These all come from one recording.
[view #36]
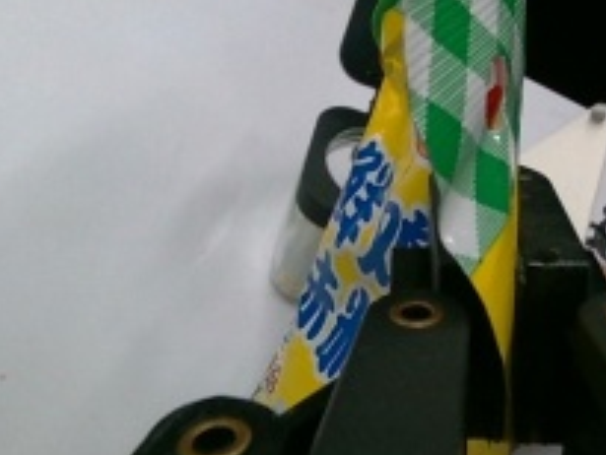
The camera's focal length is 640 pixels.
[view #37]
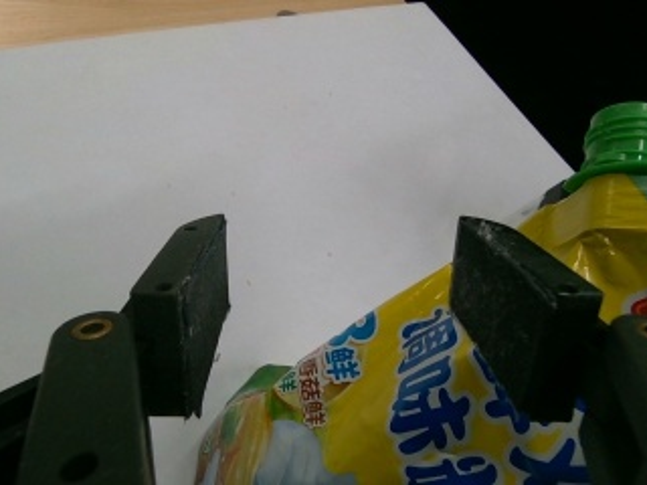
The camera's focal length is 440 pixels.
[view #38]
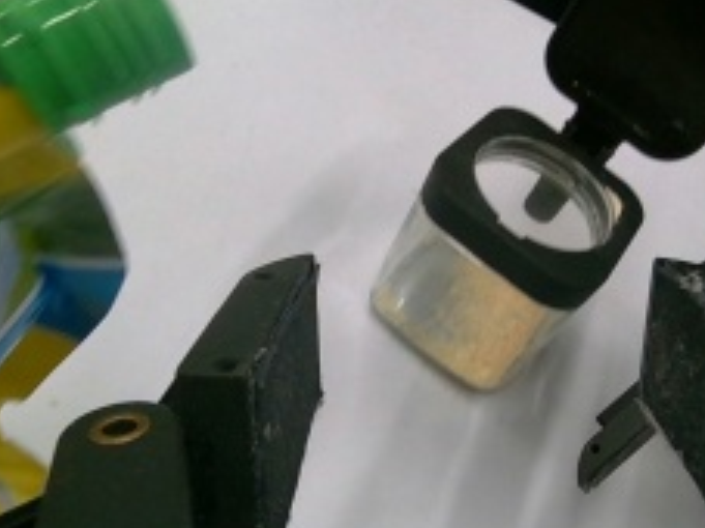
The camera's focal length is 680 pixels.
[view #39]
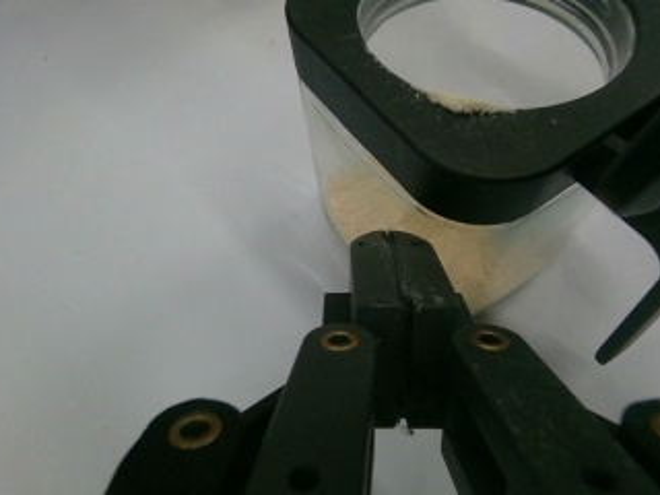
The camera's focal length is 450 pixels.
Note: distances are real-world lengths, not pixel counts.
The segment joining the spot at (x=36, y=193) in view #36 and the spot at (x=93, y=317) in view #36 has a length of 8.0 centimetres.
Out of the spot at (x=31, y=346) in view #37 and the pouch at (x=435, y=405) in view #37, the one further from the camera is the spot at (x=31, y=346) in view #37.
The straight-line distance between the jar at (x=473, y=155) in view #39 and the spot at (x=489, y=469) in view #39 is 4.9 centimetres.
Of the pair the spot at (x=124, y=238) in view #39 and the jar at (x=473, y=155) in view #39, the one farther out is the spot at (x=124, y=238) in view #39.
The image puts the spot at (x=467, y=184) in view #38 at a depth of 23.6 centimetres.
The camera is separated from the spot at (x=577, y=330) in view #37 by 7.1 centimetres.
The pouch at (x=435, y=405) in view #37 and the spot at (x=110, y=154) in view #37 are 21.0 centimetres apart.
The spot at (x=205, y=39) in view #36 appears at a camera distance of 47.1 centimetres.
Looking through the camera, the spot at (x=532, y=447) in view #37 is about 9.7 centimetres away.
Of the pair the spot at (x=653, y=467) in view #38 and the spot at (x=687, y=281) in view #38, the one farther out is the spot at (x=653, y=467) in view #38.
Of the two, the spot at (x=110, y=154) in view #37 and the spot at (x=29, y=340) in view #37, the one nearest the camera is the spot at (x=29, y=340) in view #37.
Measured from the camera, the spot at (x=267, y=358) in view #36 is 32.9 centimetres away.
